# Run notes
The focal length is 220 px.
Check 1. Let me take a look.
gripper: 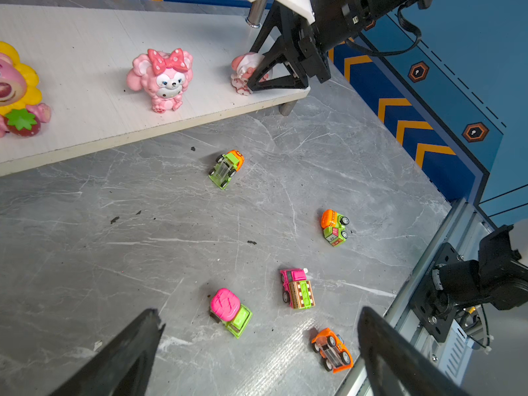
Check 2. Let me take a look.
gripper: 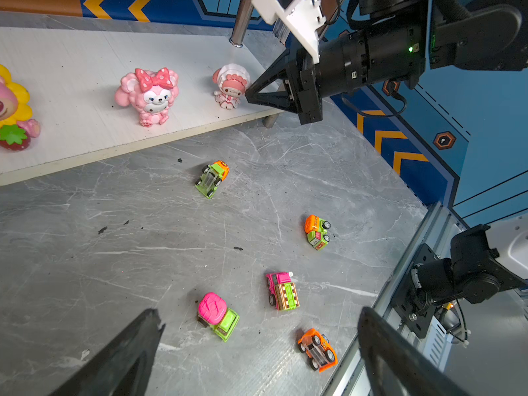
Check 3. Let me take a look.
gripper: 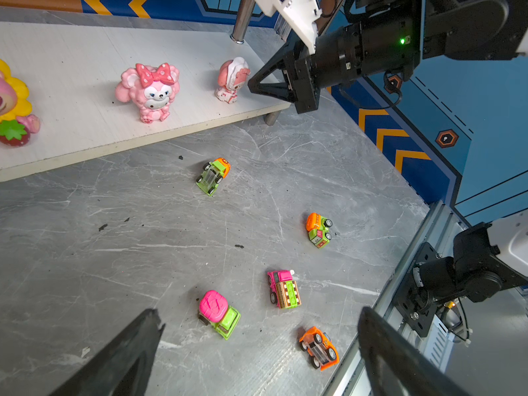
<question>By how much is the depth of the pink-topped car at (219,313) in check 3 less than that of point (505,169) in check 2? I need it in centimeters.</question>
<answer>29.5</answer>
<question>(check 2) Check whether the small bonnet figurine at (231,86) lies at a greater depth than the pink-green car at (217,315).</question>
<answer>Yes</answer>
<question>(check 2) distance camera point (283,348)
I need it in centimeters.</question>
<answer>28.7</answer>
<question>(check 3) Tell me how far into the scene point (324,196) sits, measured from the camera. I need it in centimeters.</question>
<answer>44.8</answer>
